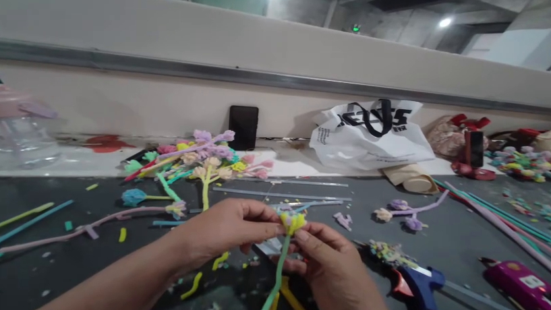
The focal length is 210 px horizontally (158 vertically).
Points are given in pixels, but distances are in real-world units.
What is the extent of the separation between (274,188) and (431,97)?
61.1 cm

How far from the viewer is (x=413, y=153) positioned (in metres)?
0.567

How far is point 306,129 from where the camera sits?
2.238ft

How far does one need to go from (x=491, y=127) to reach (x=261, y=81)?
111.7 centimetres

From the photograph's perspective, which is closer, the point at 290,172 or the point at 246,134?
the point at 290,172

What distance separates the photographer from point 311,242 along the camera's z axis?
238mm

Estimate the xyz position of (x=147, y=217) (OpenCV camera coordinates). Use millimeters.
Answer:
(-211, 136, 355)

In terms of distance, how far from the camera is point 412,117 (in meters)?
0.573

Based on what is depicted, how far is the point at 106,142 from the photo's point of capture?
542 mm

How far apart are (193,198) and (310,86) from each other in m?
0.444

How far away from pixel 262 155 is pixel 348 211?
28.7 cm

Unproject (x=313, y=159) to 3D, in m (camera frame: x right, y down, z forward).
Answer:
(0.113, 0.017, 0.619)

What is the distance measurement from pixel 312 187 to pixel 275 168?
0.112 meters

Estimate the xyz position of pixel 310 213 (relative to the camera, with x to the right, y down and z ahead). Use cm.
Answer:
(6.9, 15.1, 42.1)

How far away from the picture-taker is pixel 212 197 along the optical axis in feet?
1.411

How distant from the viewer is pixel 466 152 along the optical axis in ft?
2.366

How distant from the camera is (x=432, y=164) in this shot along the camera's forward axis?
71.0 cm

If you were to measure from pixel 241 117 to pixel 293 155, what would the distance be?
0.689 feet

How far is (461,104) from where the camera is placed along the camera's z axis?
694 mm
